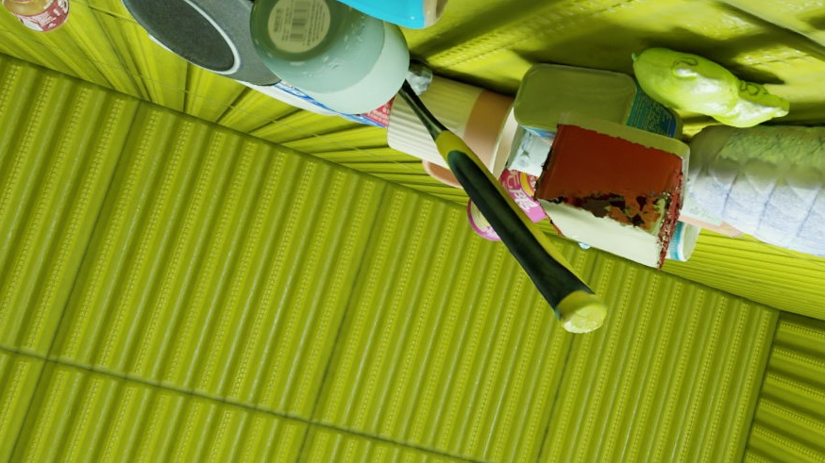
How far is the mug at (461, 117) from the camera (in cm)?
82.3
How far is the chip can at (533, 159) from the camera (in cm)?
76.7
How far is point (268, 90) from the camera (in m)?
0.926
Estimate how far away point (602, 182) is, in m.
0.560
